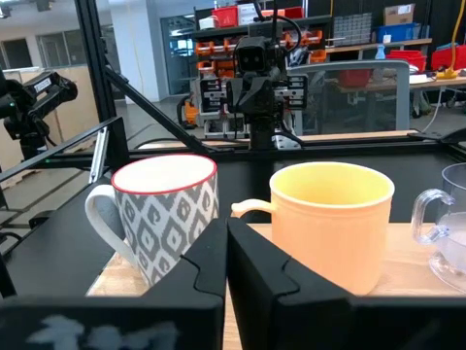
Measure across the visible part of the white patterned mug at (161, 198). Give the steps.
Actual size ≈ 11.3 cm
Endpoints: (113, 247), (204, 157)
Size in pixels = √((204 - 113)² + (247 - 157)²) = 128 px
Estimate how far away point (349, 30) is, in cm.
352.7
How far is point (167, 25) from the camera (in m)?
4.741
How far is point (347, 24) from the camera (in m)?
3.519
